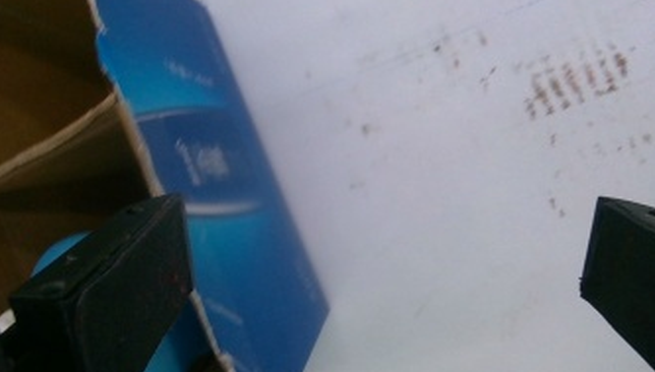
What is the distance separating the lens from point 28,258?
211 millimetres

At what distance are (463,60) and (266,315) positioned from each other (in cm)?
21.4

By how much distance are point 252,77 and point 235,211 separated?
13.4cm

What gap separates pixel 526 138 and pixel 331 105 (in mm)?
140

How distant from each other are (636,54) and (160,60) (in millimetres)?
299

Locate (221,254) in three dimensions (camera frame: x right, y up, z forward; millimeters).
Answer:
(-47, -30, 191)

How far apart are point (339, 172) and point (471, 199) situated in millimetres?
97

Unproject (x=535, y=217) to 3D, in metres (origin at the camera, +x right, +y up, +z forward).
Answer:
(0.149, -0.022, 0.299)

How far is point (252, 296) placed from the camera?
0.207 metres

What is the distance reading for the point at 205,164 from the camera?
0.210 metres

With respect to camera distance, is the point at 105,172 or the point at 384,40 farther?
the point at 384,40

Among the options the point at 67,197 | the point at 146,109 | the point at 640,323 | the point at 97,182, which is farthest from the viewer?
the point at 97,182

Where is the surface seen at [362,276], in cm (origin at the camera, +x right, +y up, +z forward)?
(2.7, -6.8, 32.1)

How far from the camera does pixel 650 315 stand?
0.252ft

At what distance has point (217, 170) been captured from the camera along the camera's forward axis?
0.221m

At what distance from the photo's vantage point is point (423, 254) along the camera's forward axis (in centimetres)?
31.2

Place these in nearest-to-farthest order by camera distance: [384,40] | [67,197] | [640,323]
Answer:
1. [640,323]
2. [67,197]
3. [384,40]

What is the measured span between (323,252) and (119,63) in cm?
20.1

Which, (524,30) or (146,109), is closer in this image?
(146,109)

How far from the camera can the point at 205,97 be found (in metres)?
0.243

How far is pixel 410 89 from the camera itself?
303 mm

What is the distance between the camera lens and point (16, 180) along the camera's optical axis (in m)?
0.193

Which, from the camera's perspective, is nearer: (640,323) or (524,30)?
(640,323)
